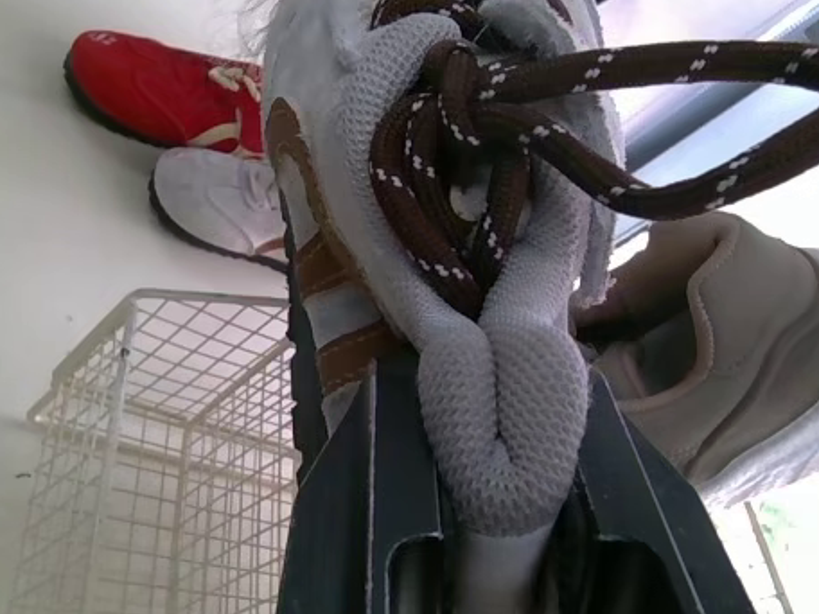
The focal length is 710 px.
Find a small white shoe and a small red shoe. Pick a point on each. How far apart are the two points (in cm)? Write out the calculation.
Small white shoe: at (218, 198), depth ~ 43.5 cm
Small red shoe: at (157, 94), depth ~ 43.9 cm
Offset in the image plane ~ 7.6 cm
Depth offset = 43.9 - 43.5 = 0.4 cm
Total distance = sqrt(offset in the image plane**2 + depth offset**2) = sqrt(7.6**2 + 0.4**2) = 7.6 cm
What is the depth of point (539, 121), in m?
0.07
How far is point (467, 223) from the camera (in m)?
0.08
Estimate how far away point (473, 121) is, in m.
0.07
